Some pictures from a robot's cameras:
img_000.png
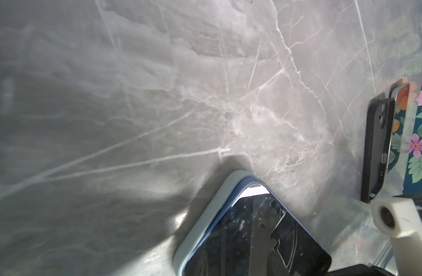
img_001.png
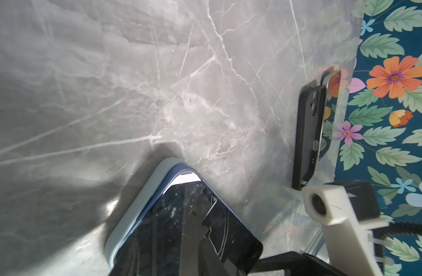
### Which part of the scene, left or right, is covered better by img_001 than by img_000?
right

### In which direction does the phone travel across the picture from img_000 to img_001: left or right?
left

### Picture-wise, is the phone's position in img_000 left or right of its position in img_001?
right

